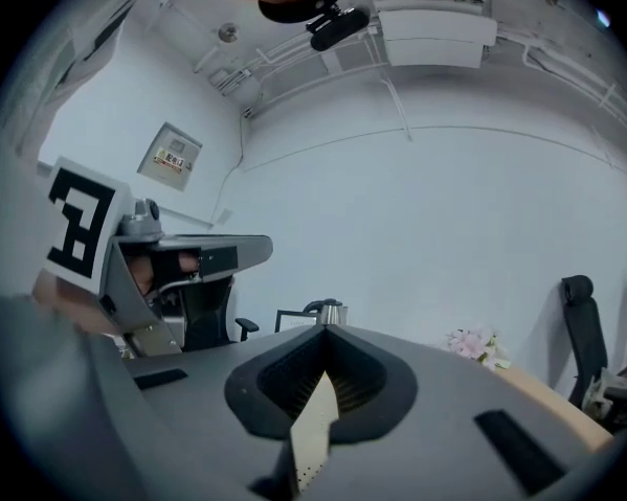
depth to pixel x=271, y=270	115.2 cm.
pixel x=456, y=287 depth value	60.2 cm.
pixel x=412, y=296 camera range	70.1 cm.
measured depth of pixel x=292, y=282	104.7 cm.
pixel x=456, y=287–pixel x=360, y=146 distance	108.6 cm.
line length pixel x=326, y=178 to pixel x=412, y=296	94.6 cm.
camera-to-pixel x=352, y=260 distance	88.8 cm.
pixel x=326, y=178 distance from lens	108.5 cm.
